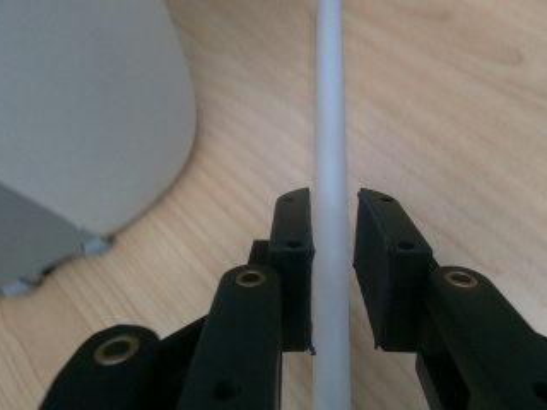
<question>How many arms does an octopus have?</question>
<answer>An octopus has eight arms.</answer>
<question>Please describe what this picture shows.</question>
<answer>The picture shows a black two-fingered gripper positioned around a thin white rod above a light wood-grain surface, with a smooth grey object at the left.</answer>
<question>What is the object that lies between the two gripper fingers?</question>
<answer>A thin white rod</answer>
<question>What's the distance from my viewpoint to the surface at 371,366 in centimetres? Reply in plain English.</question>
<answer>Looking through the camera, the surface at 371,366 is about 12.3 centimeters away.</answer>
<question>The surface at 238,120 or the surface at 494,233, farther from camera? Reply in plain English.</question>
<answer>Measured from the camera, the farther of the surface at 238,120 and the surface at 494,233 is the surface at 238,120.</answer>
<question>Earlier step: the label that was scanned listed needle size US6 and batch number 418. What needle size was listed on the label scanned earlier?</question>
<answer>US6</answer>
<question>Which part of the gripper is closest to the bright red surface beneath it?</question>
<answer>The surface is light wood-grain, not red</answer>
